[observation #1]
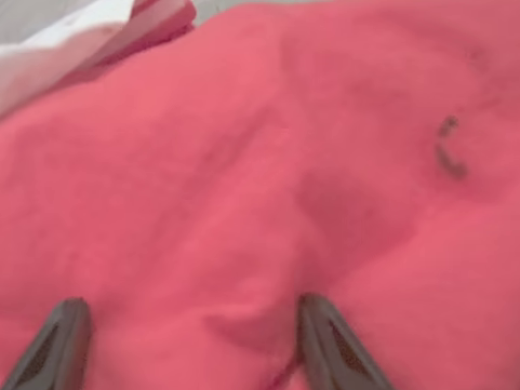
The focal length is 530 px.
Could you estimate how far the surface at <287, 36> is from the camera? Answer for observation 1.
12.7 cm

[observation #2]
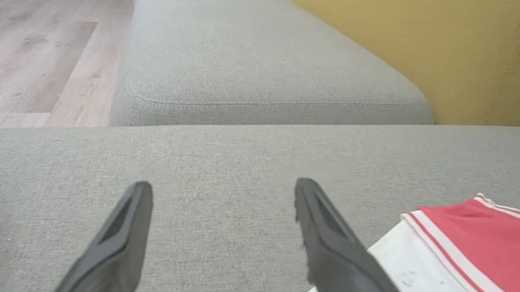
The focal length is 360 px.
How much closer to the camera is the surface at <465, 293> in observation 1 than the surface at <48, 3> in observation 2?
234.5 cm

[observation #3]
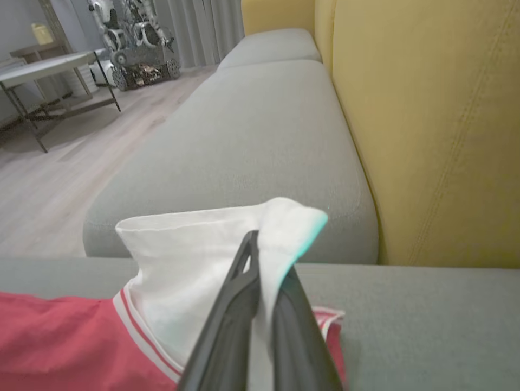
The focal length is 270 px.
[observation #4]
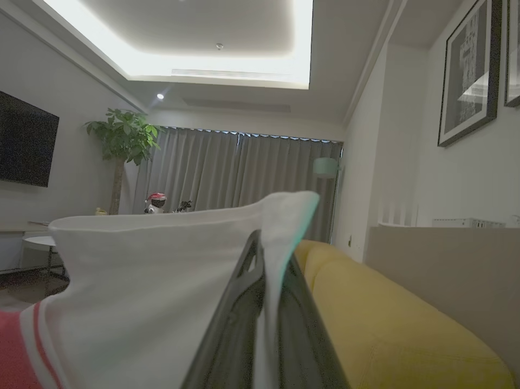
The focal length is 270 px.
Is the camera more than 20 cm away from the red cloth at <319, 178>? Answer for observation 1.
no

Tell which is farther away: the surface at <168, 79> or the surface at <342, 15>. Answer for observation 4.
the surface at <168, 79>

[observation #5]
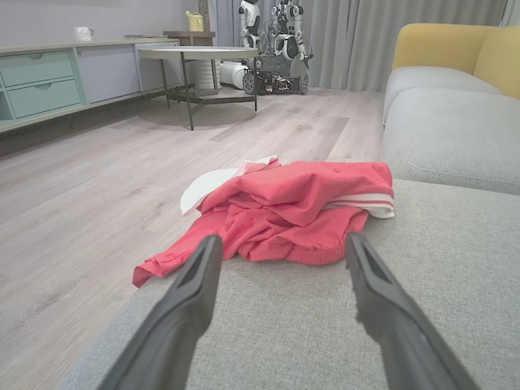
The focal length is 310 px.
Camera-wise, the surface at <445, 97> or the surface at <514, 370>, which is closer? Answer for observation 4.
the surface at <514, 370>

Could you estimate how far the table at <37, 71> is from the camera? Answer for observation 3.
160.8 cm

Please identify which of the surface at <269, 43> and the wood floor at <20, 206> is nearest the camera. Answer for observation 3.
the wood floor at <20, 206>

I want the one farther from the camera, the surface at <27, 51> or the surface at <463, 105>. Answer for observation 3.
the surface at <27, 51>

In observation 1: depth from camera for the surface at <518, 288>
9.4 cm

